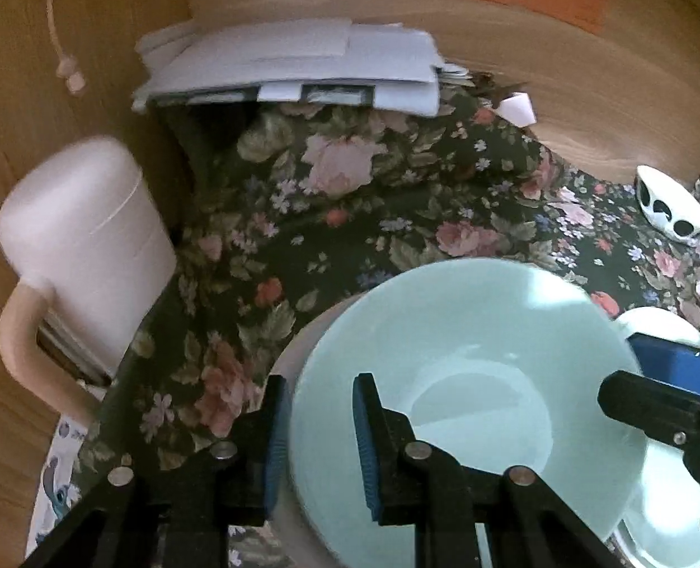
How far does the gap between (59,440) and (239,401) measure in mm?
125

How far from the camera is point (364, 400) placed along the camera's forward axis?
100 millimetres

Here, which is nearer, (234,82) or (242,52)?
(234,82)

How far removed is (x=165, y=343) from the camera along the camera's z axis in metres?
0.153

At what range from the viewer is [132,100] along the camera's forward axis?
193 millimetres

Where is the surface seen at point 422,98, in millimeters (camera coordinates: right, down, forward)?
(46, -113, 185)

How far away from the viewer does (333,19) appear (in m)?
0.248

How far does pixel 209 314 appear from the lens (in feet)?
0.682

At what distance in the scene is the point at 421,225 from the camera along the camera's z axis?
0.284m

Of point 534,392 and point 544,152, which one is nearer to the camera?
point 534,392

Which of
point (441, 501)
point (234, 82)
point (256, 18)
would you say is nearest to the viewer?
point (441, 501)

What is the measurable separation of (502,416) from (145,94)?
0.944ft

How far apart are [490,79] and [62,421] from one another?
18.03 inches

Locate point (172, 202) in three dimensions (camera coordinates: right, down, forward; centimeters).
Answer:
(-15.1, -7.2, 26.0)

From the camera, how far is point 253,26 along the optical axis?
0.830 ft

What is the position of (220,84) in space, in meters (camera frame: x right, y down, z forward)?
(-0.080, -0.129, 0.181)

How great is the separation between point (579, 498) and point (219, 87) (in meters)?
0.288

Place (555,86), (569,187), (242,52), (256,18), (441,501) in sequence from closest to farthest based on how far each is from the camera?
1. (441,501)
2. (242,52)
3. (256,18)
4. (555,86)
5. (569,187)

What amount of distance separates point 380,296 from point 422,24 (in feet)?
1.060

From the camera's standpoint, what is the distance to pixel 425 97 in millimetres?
185

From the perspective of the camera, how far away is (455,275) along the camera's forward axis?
0.473 ft

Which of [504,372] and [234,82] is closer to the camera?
[504,372]

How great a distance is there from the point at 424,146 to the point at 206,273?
187 millimetres
